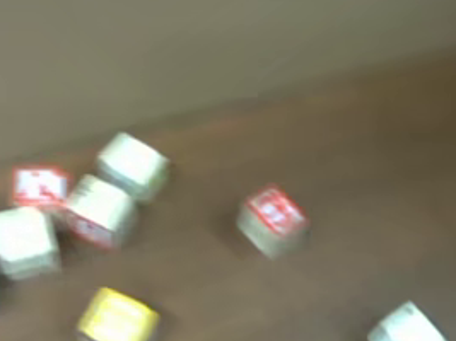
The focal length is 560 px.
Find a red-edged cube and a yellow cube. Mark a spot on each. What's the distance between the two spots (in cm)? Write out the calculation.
Red-edged cube: pixel (270, 217), depth ~ 38.4 cm
Yellow cube: pixel (118, 321), depth ~ 32.0 cm
Offset across the image ~ 10.6 cm
Depth offset = 38.4 - 32.0 = 6.4 cm
Distance = sqrt(offset across the image**2 + depth offset**2) = sqrt(10.6**2 + 6.4**2) = 12.4 cm
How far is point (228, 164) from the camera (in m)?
0.442
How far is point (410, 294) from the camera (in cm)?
40.4
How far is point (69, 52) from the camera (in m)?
0.352
